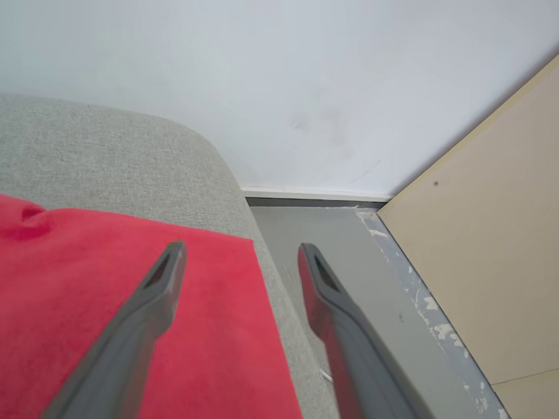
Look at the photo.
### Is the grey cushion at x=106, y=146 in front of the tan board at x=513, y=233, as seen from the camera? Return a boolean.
True

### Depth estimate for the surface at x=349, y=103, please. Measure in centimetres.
I'd say 56.5 centimetres.

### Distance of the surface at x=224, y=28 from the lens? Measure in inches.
It's 14.3 inches away.

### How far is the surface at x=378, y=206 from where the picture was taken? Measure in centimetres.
Depth: 102.0 centimetres.

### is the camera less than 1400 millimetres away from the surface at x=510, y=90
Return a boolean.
True

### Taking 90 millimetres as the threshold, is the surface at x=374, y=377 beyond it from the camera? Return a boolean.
False

